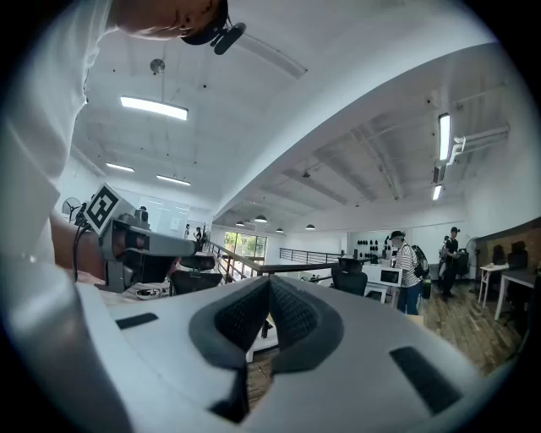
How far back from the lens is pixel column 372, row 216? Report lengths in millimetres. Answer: 5097mm
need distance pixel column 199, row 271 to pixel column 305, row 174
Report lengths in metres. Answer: 2.74m
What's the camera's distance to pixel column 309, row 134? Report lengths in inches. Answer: 37in
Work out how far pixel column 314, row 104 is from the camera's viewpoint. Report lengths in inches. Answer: 37in
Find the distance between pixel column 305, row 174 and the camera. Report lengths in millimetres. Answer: 2840mm
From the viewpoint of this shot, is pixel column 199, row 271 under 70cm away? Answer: no
